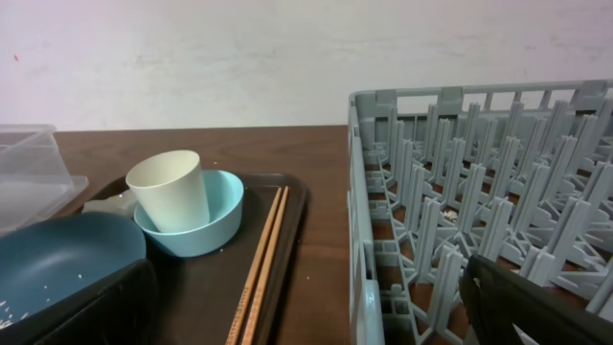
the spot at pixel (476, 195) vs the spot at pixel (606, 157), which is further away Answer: spot at pixel (606, 157)
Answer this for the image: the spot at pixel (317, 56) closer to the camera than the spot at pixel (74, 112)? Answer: Yep
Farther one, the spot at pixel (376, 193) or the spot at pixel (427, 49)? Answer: spot at pixel (427, 49)
